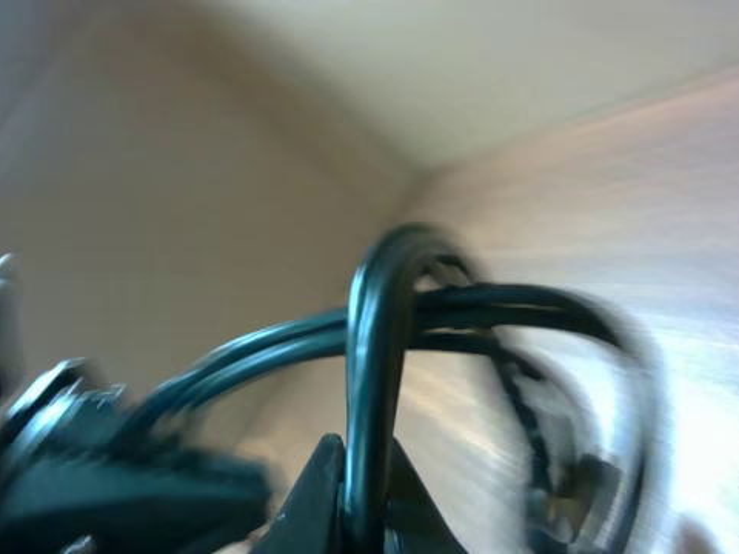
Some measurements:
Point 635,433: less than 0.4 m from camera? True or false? true
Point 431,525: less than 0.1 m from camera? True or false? true
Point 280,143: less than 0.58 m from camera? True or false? false
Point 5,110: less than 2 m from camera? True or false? true
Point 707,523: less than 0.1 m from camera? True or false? false
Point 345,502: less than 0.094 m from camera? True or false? true
